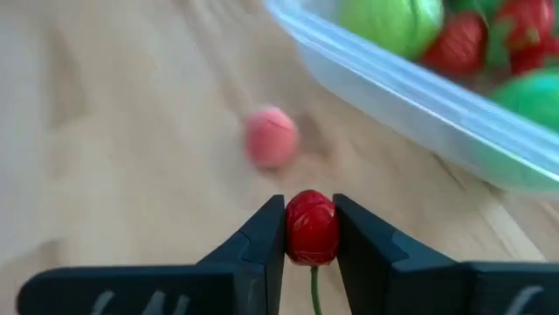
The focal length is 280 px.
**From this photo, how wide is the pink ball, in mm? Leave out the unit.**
28

